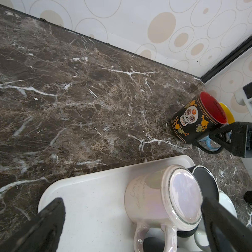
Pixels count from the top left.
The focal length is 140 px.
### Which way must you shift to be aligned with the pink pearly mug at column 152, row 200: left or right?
It's right for the pink pearly mug at column 152, row 200.

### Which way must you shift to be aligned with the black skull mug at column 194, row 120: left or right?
It's right for the black skull mug at column 194, row 120.

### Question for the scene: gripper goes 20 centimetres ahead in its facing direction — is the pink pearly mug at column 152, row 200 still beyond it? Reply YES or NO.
NO

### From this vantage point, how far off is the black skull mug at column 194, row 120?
Approximately 37.2 centimetres.

